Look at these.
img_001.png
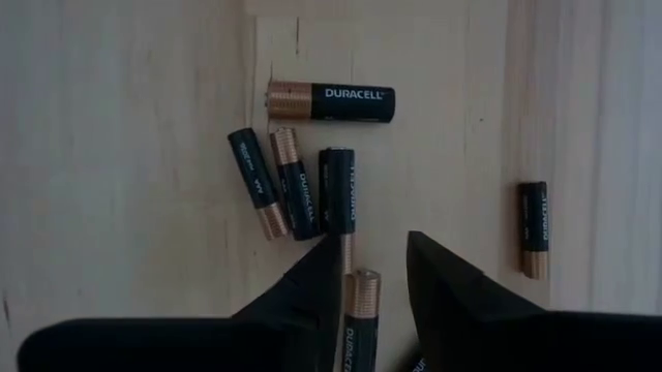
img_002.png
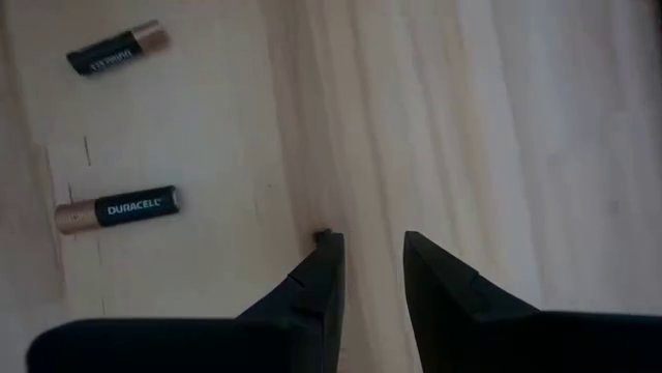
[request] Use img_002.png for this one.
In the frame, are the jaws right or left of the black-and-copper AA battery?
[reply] Right
